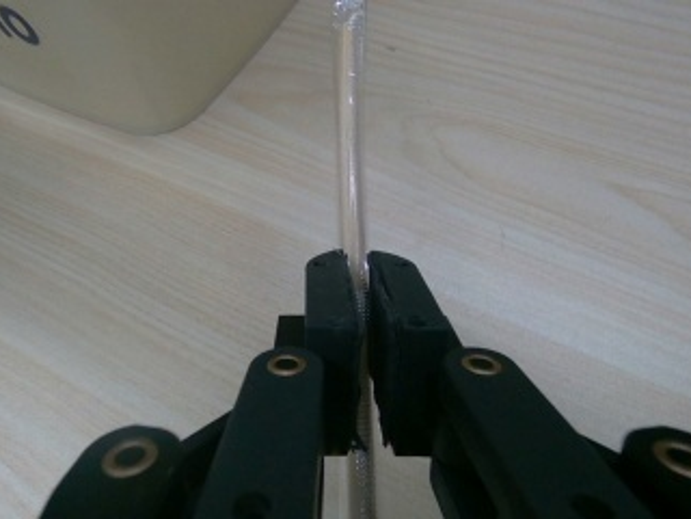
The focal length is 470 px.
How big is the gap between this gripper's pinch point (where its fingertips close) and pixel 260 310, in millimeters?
57

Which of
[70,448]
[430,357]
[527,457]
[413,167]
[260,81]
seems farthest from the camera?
[260,81]

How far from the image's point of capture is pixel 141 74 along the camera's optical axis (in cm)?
17.1

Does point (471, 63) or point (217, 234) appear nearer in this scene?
point (217, 234)

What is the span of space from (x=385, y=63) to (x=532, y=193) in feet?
0.30

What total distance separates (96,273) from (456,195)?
13.8cm

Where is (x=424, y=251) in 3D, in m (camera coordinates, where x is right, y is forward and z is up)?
(0.028, 0.169, 0.003)

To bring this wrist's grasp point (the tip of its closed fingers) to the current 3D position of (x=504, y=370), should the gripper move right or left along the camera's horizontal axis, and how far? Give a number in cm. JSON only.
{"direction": "right", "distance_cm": 2.2}

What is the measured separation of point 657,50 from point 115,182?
0.801 ft

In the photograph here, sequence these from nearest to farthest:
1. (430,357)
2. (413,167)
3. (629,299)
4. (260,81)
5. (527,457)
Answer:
(527,457)
(430,357)
(629,299)
(413,167)
(260,81)

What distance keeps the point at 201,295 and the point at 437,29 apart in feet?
0.56

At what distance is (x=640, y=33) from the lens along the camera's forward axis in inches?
8.81

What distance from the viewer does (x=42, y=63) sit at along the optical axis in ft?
0.59

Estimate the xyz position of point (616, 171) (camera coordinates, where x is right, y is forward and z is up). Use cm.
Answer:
(10.3, 18.5, 3.3)

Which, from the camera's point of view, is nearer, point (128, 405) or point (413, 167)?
point (128, 405)

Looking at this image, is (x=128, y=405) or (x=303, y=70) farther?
(x=303, y=70)

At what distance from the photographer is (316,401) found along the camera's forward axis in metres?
0.07

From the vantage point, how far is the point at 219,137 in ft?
0.65

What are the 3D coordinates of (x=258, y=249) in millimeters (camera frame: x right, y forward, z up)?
(-32, 171, 4)

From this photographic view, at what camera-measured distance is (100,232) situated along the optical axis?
0.18 metres

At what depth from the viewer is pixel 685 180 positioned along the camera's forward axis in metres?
0.18

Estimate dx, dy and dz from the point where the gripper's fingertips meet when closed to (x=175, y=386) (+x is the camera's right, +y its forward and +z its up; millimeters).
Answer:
(-56, 34, -34)

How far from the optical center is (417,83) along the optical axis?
211mm

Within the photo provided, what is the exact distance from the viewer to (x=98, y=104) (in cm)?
19.0

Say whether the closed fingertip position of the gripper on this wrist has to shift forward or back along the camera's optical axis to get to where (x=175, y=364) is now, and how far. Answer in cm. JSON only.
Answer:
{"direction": "forward", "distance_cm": 3.8}

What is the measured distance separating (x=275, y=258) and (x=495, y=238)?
79mm

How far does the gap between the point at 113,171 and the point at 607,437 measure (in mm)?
200
